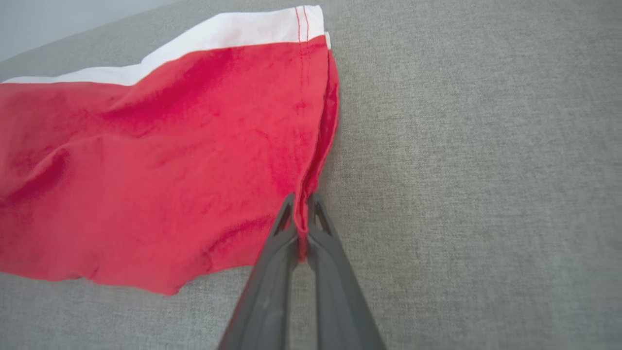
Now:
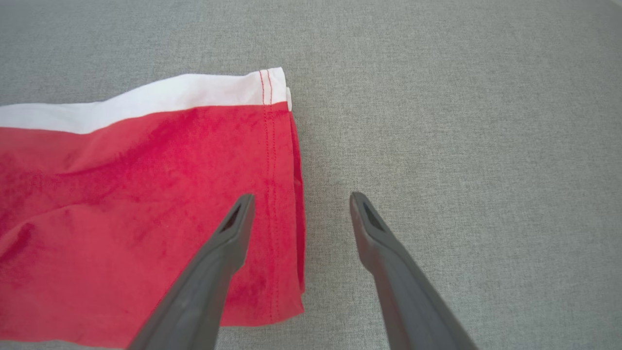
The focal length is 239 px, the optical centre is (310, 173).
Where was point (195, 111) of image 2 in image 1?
[230, 51]
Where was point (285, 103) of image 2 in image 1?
[322, 36]
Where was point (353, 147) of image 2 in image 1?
[406, 80]
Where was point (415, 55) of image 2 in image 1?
out of view
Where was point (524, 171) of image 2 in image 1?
out of view
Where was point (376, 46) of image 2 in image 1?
out of view
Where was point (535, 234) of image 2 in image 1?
out of view
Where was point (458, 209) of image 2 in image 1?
[568, 144]
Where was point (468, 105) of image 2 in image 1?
[555, 27]
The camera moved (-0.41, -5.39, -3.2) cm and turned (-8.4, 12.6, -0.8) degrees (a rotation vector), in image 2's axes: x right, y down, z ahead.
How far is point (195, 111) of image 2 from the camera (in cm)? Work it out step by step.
Same point in image 1: (230, 51)
Lens distortion: small
Corrected for the turn = (230, 51) rotated by (8.4, -12.6, 0.8) degrees = (156, -17)
Disparity in y = -17 − 111 = -128 px
Pixels from centre = -17 − 173 = -190 px
Depth = (focal length × move down − pixels from centre × move ahead) ÷ disparity = (239 × (-5.39) − (-190) × (-3.2)) ÷ (-128) = (-1288.21 − 608) ÷ (-128) = -1896.21 ÷ (-128) = 14.8 cm
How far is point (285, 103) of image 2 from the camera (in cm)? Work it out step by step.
Same point in image 1: (322, 36)
Lens distortion: small
Corrected for the turn = (322, 36) rotated by (8.4, -12.6, 0.8) degrees = (270, -18)
Disparity in y = -18 − 103 = -121 px
Pixels from centre = -18 − 173 = -191 px
Depth = (focal length × move down − pixels from centre × move ahead) ÷ disparity = (239 × (-5.39) − (-191) × (-3.2)) ÷ (-121) = (-1288.21 − 611.2) ÷ (-121) = -1899.41 ÷ (-121) = 15.7 cm
